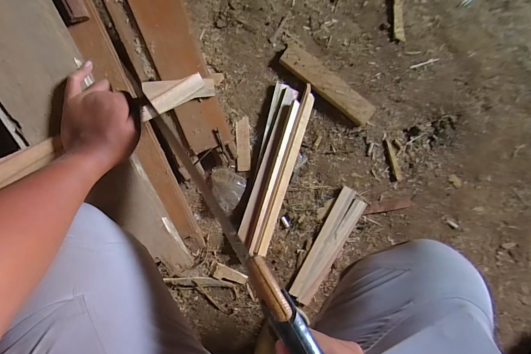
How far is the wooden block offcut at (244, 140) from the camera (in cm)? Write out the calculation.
Edge pixels: (242, 116), (244, 172)
True size ≈ 13.1 cm
Apparent size = √((244 − 242)² + (172 − 116)²) = 56 px
Focal length ≈ 280 px
Depth = focal length × true size ÷ apparent size = 280 × 13.1 ÷ 56 = 65.5 cm
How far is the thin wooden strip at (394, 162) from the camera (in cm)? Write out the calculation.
Edge pixels: (386, 138), (399, 181)
True size ≈ 11.3 cm
Apparent size = √((399 − 386)² + (181 − 138)²) = 45 px
Depth = focal length × true size ÷ apparent size = 280 × 11.3 ÷ 45 = 70.3 cm
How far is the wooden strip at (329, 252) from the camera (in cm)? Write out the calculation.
Edge pixels: (356, 195), (296, 300)
True size ≈ 30.0 cm
Apparent size = √((356 − 296)² + (300 − 195)²) = 121 px
Depth = focal length × true size ÷ apparent size = 280 × 30.0 ÷ 121 = 69.4 cm
